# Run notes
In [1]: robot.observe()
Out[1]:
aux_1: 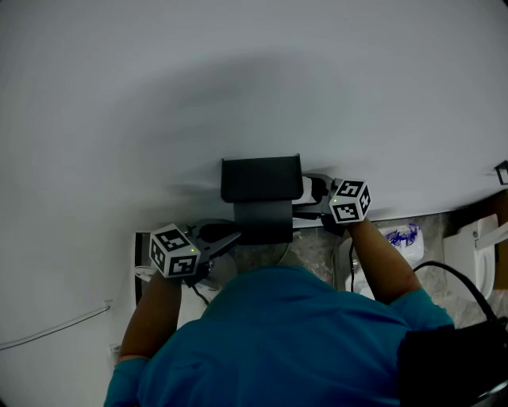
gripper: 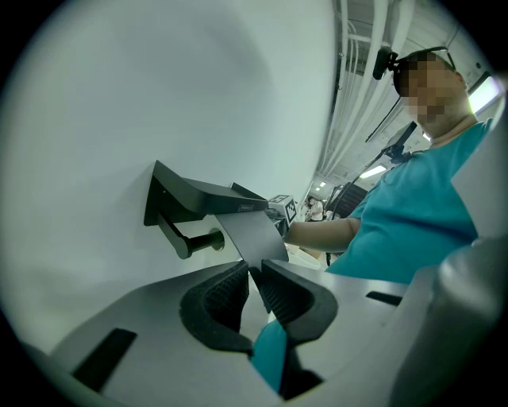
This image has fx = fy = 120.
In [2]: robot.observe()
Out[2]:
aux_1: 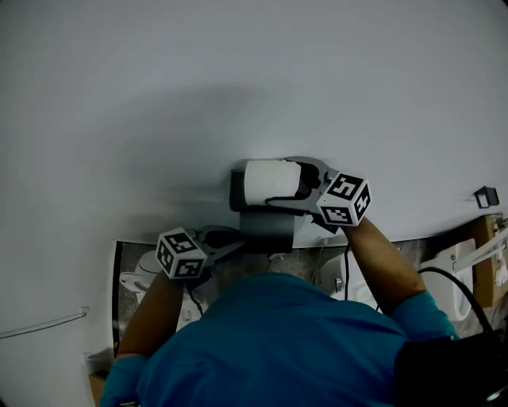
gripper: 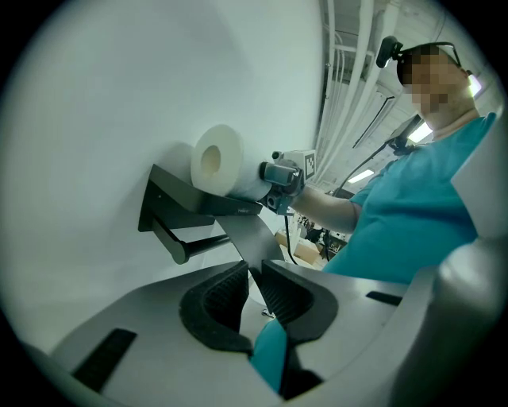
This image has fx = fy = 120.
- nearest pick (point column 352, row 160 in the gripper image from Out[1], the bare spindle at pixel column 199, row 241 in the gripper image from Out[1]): the bare spindle at pixel column 199, row 241 in the gripper image from Out[1]
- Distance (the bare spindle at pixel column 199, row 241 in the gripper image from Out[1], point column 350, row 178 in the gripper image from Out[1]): 4.89 meters
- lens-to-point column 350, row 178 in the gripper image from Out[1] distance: 3.49 meters
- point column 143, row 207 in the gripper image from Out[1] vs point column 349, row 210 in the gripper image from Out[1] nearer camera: point column 143, row 207 in the gripper image from Out[1]
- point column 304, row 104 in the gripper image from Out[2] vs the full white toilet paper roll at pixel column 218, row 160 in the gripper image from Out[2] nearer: the full white toilet paper roll at pixel column 218, row 160 in the gripper image from Out[2]
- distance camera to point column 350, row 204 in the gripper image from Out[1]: 3.41 meters
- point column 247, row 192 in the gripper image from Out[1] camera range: 0.26 meters
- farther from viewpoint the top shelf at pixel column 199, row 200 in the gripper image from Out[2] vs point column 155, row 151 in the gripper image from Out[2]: point column 155, row 151 in the gripper image from Out[2]
